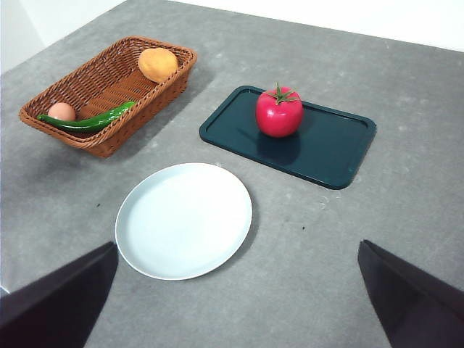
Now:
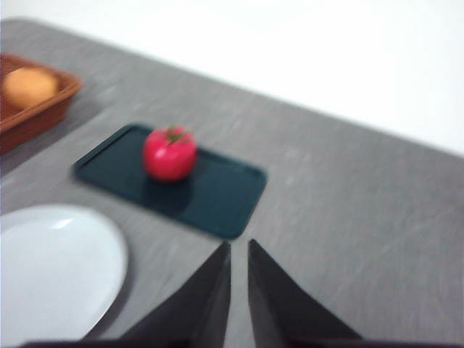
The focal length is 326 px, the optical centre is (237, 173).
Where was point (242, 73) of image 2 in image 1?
[346, 16]
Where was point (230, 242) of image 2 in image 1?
[339, 191]
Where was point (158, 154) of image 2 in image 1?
[268, 114]
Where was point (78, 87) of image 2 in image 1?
[194, 59]
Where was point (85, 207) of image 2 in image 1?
[212, 163]
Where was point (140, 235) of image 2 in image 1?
[258, 185]
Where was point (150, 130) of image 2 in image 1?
[259, 91]
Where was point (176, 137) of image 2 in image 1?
[283, 97]
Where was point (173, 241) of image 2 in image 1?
[287, 190]
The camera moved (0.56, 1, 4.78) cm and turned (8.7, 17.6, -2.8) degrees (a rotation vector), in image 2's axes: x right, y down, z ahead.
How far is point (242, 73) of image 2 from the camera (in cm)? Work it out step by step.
In image 1: (346, 16)
Lens distortion: small
With the camera's turn undone = (346, 16) rotated by (-8.7, -17.6, 2.8) degrees = (244, 82)
Disparity in y = 82 - 73 = 9 px, too small to triangulate
Depth by eye ~ 77.6 cm
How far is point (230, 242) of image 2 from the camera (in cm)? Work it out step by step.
In image 1: (339, 191)
Lens distortion: small
With the camera's turn undone = (339, 191) rotated by (-8.7, -17.6, 2.8) degrees = (234, 242)
Disparity in x = 234 - 230 = 4 px, too small to triangulate
Depth by eye ~ 42.9 cm
